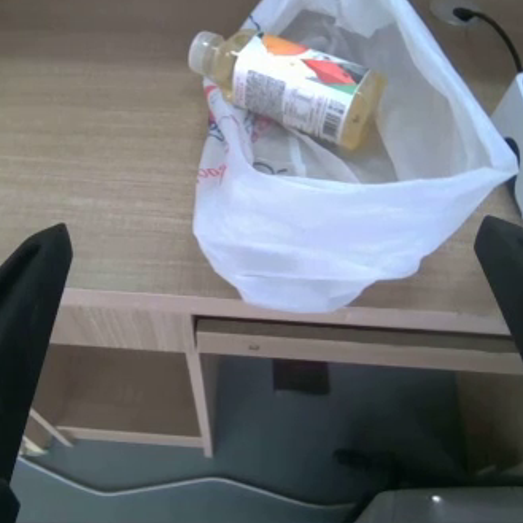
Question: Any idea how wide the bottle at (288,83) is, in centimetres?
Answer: 6.6 cm

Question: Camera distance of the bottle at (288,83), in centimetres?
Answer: 42.4 cm

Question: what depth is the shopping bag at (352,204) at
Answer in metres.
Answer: 0.289 m

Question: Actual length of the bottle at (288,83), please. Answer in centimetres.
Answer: 17.0 cm

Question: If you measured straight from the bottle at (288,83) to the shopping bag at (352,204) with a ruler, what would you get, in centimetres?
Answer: 17.7 cm

